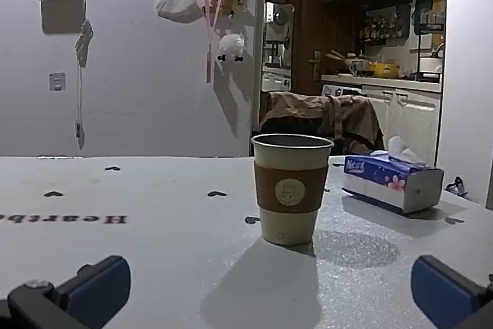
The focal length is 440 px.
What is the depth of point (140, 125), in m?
1.410
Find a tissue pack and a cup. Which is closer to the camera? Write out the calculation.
Tissue pack: at (380, 179), depth ≈ 57.7 cm
Cup: at (289, 160), depth ≈ 42.5 cm
Depths: 42.5 < 57.7
Answer: cup
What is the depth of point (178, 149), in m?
1.457
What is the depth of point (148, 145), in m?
1.428
